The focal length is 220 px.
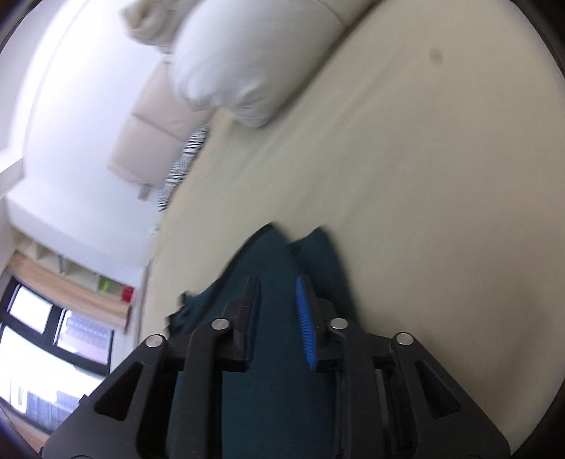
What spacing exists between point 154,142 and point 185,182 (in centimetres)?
68.3

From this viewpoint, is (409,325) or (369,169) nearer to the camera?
(409,325)

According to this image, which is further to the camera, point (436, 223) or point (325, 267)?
point (325, 267)

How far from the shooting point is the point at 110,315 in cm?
177.6

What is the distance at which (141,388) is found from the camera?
1.57 inches

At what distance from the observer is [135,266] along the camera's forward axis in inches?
69.11

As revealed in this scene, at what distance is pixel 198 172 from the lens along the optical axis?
70.5 centimetres

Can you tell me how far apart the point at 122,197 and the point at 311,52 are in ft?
6.315

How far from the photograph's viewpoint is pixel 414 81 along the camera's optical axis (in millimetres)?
124

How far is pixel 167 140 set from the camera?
1258 mm

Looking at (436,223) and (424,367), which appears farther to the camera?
(436,223)

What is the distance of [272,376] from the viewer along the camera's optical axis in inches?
4.96

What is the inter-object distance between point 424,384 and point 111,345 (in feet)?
9.681

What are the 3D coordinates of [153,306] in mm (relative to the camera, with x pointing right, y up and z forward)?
(-385, -231, 553)

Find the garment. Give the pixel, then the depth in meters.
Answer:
(275,352), 0.134 meters

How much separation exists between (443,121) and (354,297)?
12.8 centimetres

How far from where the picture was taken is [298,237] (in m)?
0.175

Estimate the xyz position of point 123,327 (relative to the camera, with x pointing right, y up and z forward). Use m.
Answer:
(-1.744, -1.080, 1.781)
